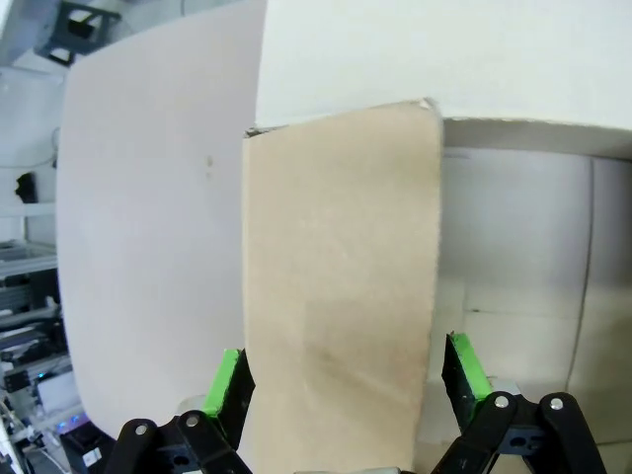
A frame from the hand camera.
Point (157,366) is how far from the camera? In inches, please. 15.4in
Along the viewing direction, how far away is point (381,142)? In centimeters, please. 11.9cm
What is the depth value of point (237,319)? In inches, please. 13.3in
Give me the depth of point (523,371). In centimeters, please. 24.3cm
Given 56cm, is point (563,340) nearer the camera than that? yes
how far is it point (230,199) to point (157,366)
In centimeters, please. 23.2cm
